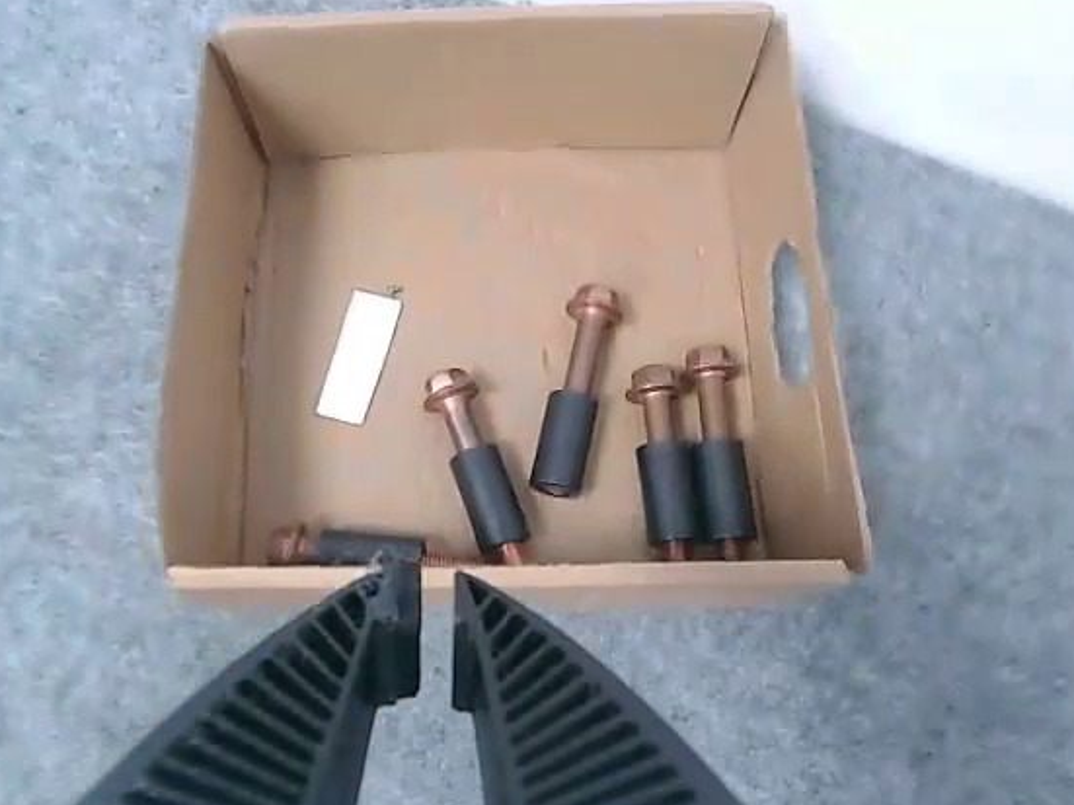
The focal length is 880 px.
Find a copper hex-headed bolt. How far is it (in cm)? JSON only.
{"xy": [655, 388], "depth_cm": 31.0}
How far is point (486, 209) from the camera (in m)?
0.340
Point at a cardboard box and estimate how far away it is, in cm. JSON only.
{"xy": [482, 160], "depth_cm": 34.6}
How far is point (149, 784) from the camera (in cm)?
8.5
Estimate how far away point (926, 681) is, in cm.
29.1
